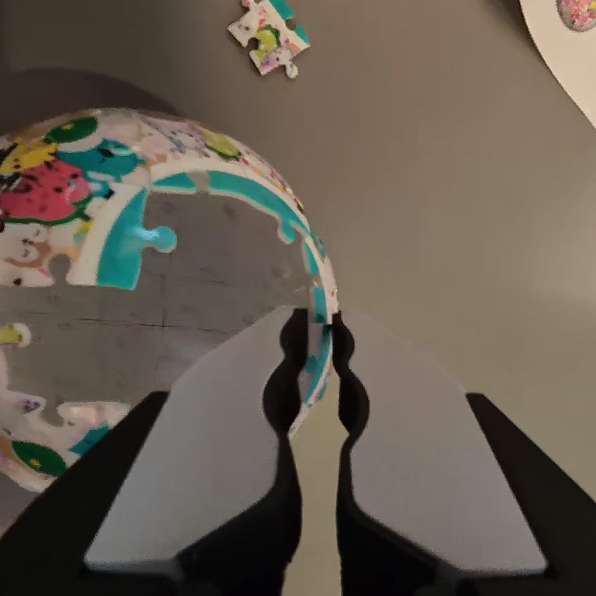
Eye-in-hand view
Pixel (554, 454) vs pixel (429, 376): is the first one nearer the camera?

No

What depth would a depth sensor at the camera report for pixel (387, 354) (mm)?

104

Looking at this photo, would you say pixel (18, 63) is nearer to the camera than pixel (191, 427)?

No

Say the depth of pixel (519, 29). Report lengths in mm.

266

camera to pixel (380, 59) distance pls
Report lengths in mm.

248

